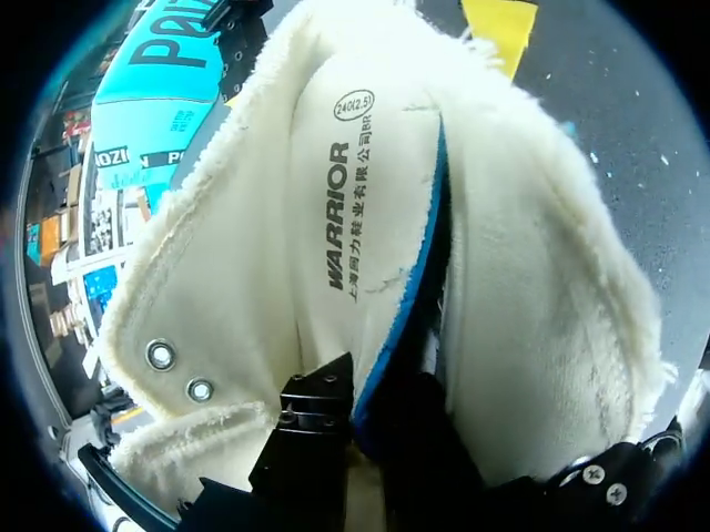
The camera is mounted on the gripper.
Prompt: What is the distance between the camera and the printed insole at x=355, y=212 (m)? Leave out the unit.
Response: 0.075

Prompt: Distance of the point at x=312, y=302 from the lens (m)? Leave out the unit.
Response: 0.096

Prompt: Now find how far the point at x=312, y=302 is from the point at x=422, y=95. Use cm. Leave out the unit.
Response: 8.6

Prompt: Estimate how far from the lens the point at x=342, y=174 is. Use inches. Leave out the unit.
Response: 3.0

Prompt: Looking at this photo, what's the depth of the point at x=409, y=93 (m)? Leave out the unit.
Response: 0.054

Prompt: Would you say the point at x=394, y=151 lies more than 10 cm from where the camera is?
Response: no

